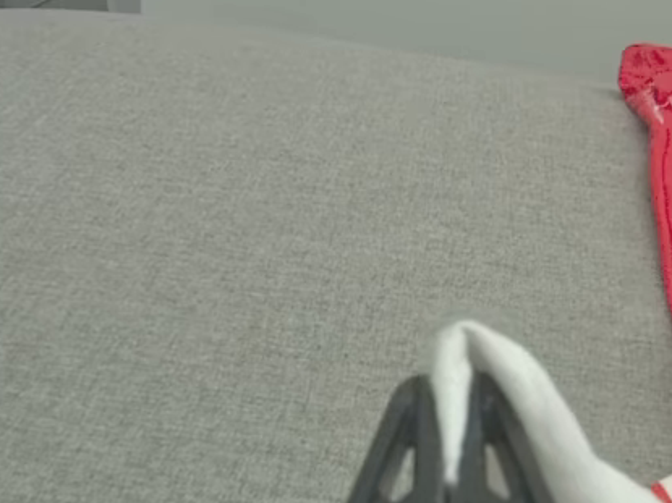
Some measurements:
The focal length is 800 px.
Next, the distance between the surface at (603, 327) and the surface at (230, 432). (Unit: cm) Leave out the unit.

11.3

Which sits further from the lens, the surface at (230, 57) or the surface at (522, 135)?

surface at (230, 57)

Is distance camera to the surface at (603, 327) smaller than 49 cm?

Yes.

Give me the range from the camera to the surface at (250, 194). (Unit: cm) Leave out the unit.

28.0

